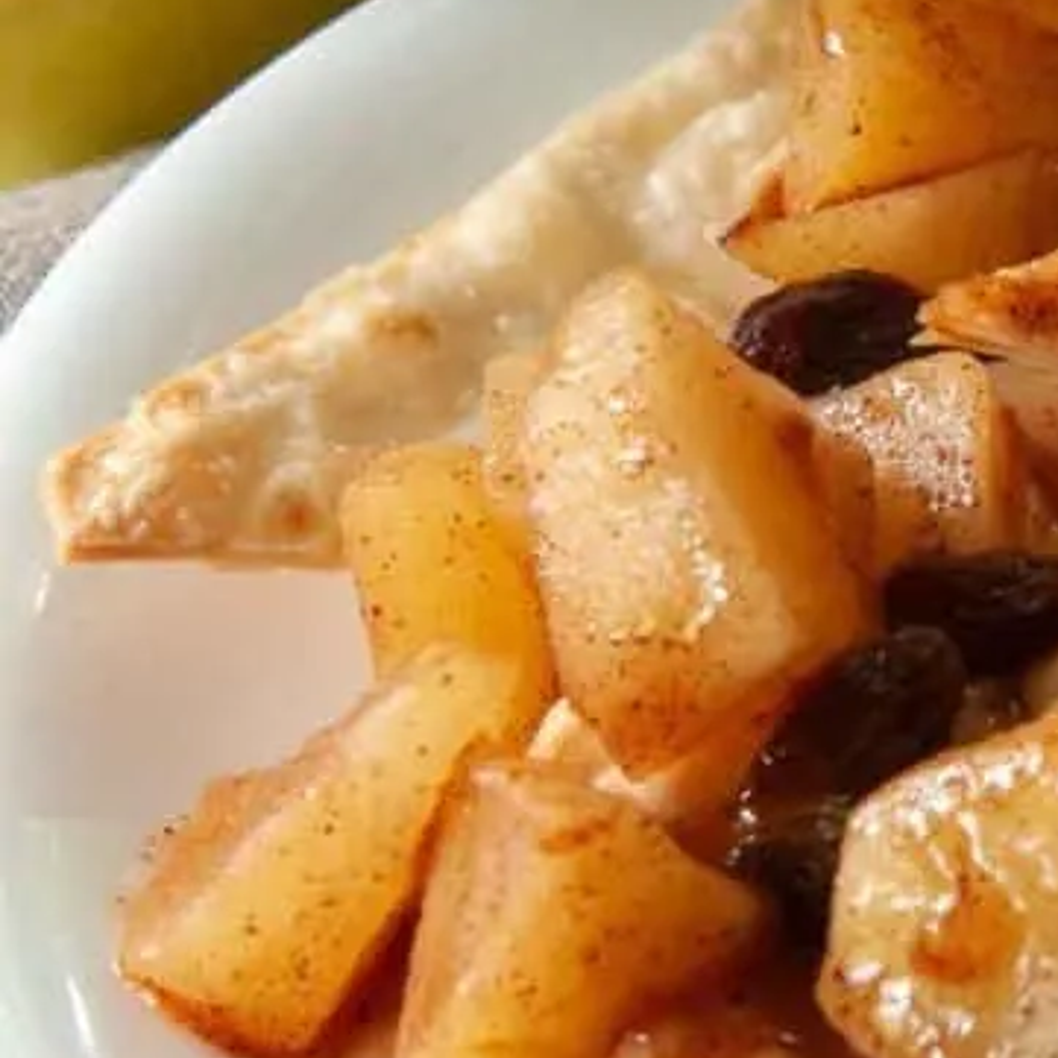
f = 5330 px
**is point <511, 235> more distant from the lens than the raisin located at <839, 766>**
Yes.

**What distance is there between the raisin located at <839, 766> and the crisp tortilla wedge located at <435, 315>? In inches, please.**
About 2.7 in apart.

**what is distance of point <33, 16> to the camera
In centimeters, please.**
44.0 cm from the camera.

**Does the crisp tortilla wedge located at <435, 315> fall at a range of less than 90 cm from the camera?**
Yes.

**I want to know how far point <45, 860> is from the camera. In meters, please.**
It's 0.346 m away.

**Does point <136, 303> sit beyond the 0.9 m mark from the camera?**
No.

